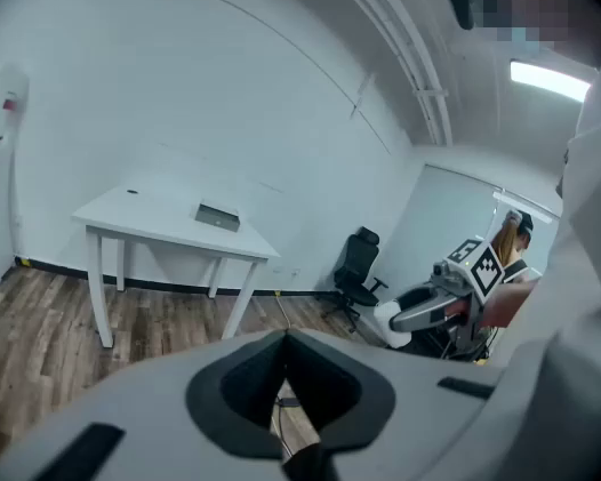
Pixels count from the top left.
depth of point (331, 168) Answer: About 1.50 meters from the camera.
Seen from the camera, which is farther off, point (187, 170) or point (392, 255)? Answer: Point (392, 255) sits farther back.
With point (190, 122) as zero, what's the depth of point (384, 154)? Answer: Around 1.06 meters deeper.
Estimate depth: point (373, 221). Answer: 2.25 meters, roughly.
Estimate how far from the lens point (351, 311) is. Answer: The camera is 2.18 meters from point (351, 311).
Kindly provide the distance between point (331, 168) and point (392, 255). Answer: My estimate is 1.48 meters.
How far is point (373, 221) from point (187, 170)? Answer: The distance is about 2.15 meters.
